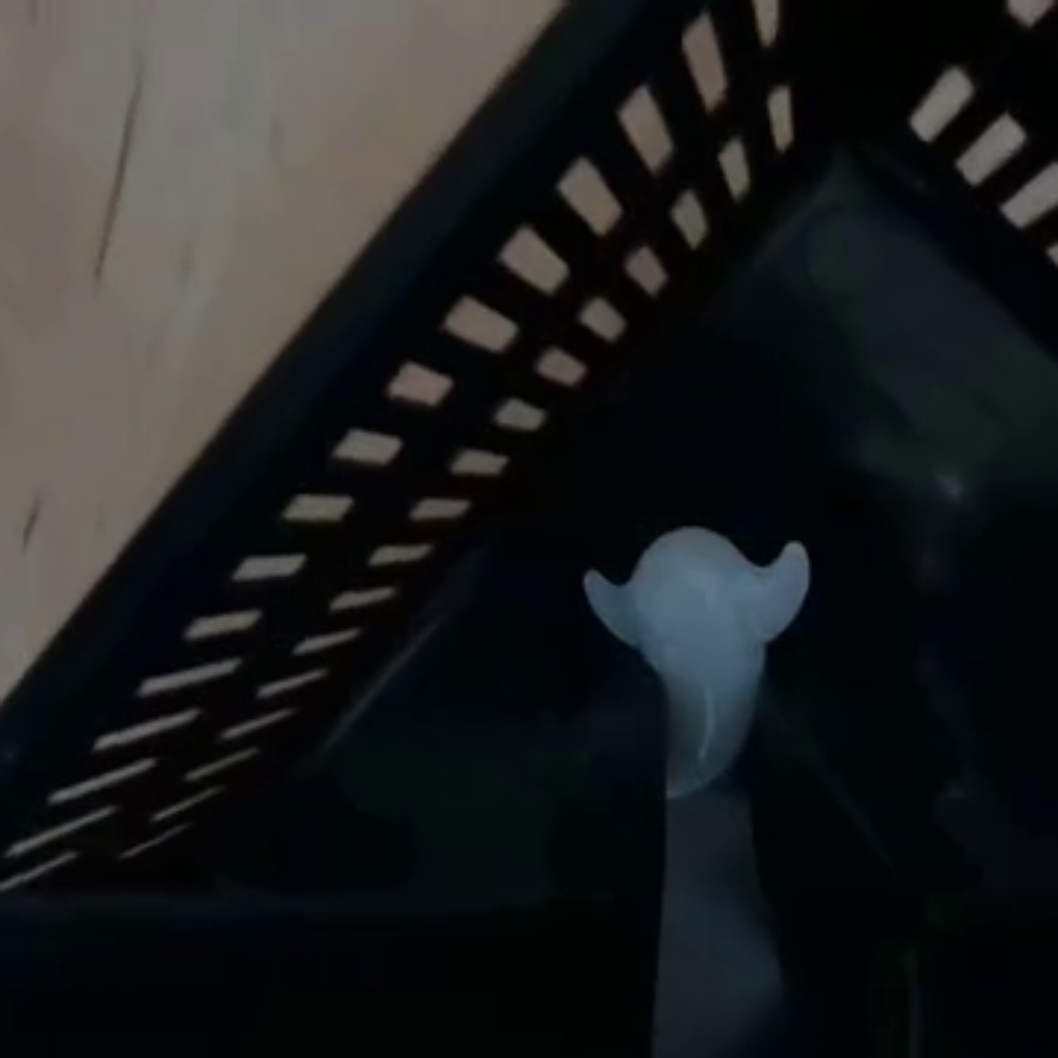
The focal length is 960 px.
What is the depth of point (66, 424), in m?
0.123
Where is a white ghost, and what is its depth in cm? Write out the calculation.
Pixel: (703, 606)
Edge pixels: (677, 529), (753, 713)
Size in pixels = sqrt((753 - 677)^2 + (713 - 529)^2) = 199 px
True size: about 2.2 cm
Distance from the camera = focal length * true size / size in pixels = 960 * 2.2 / 199 = 10.6 cm
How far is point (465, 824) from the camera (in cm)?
12.1
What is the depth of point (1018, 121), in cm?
10.3
